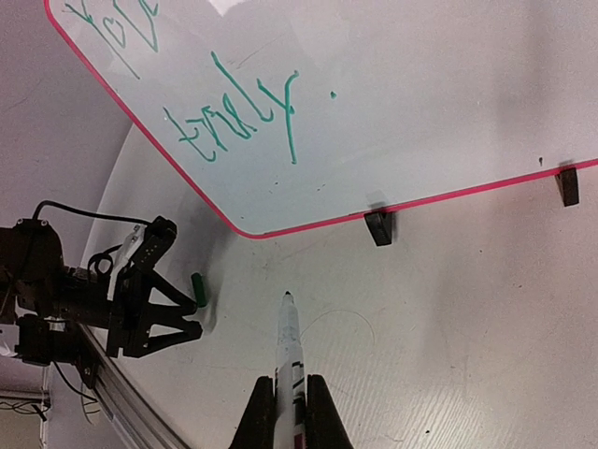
distance point x=44, y=408 to point x=332, y=80 (metres)	0.954
closer: point x=44, y=408 or point x=448, y=17	point x=448, y=17
point x=529, y=257 camera range (metres)	0.193
spatial distance point x=427, y=240 to point x=448, y=17 (metres)	0.168
distance from camera to point x=77, y=160 (metres)	0.619
depth of point x=332, y=80 (metres)	0.178
point x=519, y=69 depth from viewpoint (metres)	0.137
point x=427, y=240 observed depth (metres)	0.244
